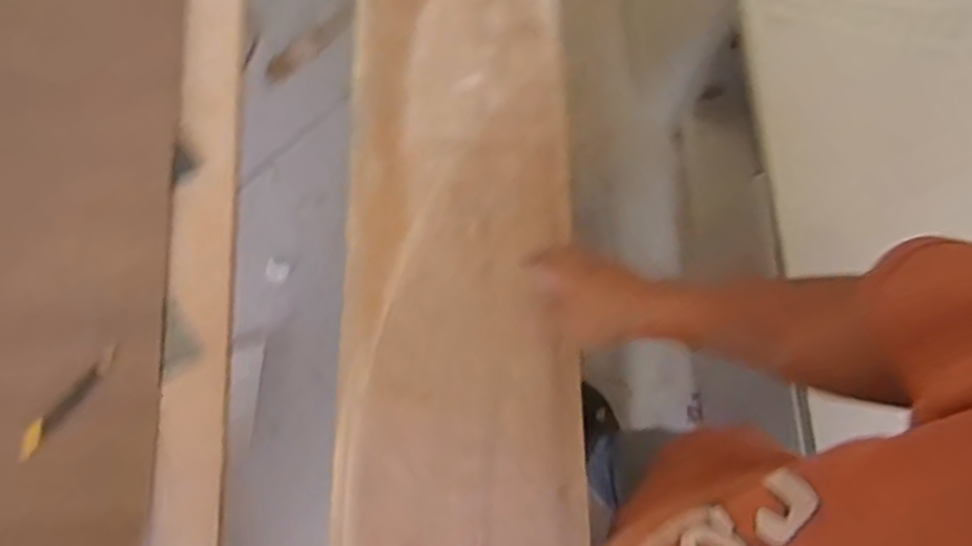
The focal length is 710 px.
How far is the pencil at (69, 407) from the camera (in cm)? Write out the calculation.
Edges: (116, 349), (18, 455)
Actual size across the line of sight ≈ 12.8 cm
Apparent size = √((116 − 18)² + (455 − 349)²) = 144 px
Distance = focal length × actual size ÷ apparent size = 710 × 12.8 ÷ 144 = 63.1 cm
